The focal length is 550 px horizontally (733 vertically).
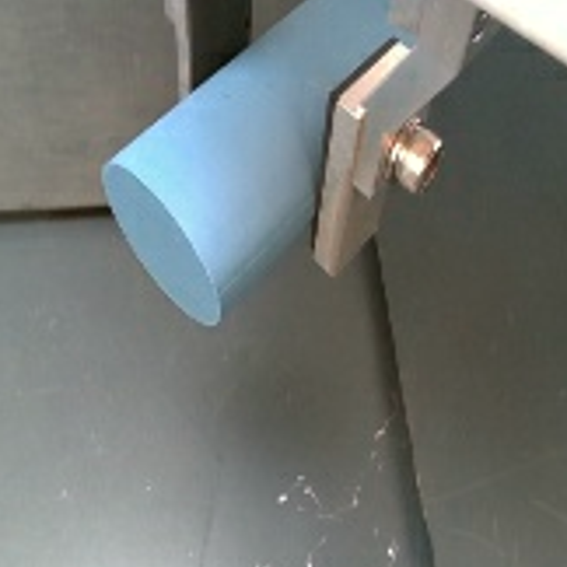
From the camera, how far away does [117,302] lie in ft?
0.78

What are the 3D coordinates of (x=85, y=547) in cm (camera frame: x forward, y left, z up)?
(19.2, 7.1, -7.2)

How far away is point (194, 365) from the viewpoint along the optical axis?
227 mm

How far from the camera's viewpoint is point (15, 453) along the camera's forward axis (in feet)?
0.68

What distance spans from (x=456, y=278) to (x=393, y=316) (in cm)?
2.8

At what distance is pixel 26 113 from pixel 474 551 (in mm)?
224

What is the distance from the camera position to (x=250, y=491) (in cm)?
20.5

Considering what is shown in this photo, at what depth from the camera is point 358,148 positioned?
0.386ft

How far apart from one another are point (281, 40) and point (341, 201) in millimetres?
43

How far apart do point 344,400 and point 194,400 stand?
0.06 metres

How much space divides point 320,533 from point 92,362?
0.11 meters

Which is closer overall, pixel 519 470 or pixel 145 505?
pixel 519 470

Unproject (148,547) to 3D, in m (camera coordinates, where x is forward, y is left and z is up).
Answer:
(0.194, 0.049, -0.071)

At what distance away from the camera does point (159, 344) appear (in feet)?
0.76

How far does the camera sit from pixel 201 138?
0.416ft

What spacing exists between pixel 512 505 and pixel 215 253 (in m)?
0.12

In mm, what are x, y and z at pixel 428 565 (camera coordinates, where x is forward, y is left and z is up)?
(197, -51, -75)

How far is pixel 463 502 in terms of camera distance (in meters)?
0.19

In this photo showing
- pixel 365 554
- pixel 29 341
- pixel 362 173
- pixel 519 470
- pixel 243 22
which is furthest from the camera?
pixel 29 341

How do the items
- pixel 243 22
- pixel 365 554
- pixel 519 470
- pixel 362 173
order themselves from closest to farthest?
pixel 362 173
pixel 243 22
pixel 519 470
pixel 365 554

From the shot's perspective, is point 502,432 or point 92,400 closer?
point 502,432

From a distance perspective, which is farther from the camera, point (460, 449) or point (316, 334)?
point (316, 334)

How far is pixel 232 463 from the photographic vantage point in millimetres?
209
